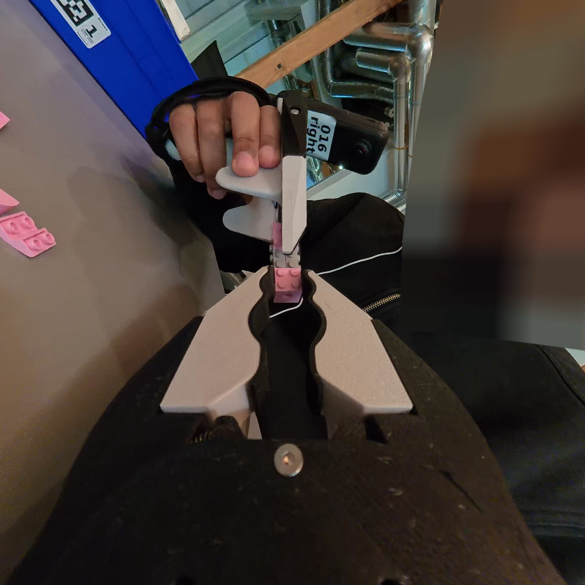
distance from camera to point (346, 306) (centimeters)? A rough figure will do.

10 cm

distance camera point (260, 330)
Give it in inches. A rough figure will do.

4 in

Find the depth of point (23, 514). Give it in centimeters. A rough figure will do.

6 cm

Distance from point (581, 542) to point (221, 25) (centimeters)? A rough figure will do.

736 cm

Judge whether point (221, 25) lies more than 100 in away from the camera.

Yes

